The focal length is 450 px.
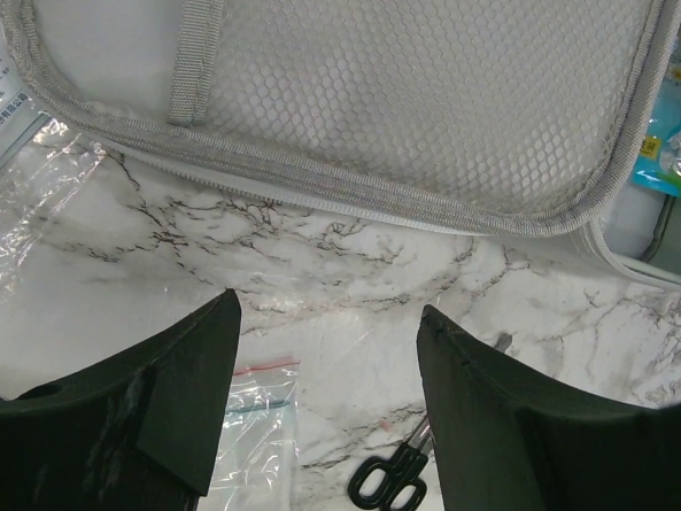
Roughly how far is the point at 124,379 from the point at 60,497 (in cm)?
2.3

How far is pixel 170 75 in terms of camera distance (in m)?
0.145

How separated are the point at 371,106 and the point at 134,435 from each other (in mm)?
120

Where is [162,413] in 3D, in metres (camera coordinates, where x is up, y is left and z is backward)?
(-0.032, 0.036, -0.089)

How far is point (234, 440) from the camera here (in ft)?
0.731

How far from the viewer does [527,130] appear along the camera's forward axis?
0.156 meters

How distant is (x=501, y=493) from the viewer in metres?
0.069

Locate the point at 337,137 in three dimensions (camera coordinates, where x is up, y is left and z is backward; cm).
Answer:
(4.0, 0.1, -15.4)

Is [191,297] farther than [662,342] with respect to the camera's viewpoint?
No

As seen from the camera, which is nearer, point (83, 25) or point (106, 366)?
point (106, 366)

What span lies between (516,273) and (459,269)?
1.98 inches

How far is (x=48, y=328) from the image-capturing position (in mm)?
178

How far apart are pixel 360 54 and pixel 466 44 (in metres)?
0.037

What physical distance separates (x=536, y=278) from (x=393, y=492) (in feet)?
0.561

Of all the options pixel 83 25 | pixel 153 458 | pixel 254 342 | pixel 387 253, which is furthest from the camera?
pixel 387 253

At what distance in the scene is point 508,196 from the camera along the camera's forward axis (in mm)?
162

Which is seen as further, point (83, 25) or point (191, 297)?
point (191, 297)

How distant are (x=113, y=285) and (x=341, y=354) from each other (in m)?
0.120

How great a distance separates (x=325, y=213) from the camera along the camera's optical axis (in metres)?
0.223

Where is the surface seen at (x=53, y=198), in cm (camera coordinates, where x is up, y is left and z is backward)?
(2.2, 10.8, -16.9)

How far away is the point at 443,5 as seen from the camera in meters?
0.149

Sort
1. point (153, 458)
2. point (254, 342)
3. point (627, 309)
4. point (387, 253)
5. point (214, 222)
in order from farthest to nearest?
1. point (627, 309)
2. point (387, 253)
3. point (254, 342)
4. point (214, 222)
5. point (153, 458)

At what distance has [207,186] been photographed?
194 millimetres
